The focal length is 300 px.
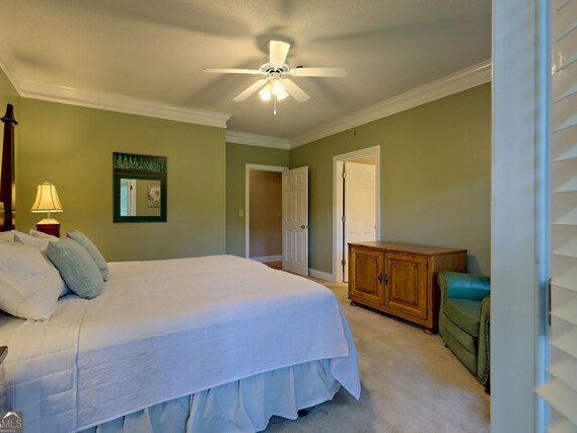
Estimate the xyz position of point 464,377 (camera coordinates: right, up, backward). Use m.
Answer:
(1.29, -1.18, -2.19)

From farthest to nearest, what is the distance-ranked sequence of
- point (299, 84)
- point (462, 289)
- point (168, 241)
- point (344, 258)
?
point (344, 258) > point (168, 241) > point (299, 84) > point (462, 289)

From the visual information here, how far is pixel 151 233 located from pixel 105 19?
255 centimetres

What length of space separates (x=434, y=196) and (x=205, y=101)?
121 inches

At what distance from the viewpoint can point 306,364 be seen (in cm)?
173

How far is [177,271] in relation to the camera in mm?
2386

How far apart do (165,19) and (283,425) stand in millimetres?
2840

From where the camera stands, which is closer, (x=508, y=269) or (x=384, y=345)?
(x=508, y=269)

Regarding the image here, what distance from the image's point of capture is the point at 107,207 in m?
3.74

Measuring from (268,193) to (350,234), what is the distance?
3.18 metres

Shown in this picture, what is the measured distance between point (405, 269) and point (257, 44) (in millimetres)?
2591

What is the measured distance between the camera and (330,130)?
489 centimetres

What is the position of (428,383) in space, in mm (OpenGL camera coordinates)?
(986, -1180, -2109)

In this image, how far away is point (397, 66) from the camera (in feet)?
9.67

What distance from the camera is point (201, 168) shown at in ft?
14.3

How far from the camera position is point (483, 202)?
3005 mm

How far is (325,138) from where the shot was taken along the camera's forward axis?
5.06 m

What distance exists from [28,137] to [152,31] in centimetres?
219

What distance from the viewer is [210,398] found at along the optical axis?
1.45m

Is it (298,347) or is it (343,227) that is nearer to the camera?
(298,347)

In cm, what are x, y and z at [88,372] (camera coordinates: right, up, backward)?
(-80, -62, -117)

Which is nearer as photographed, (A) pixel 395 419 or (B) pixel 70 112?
(A) pixel 395 419

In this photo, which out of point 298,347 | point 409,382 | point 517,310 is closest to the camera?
point 517,310
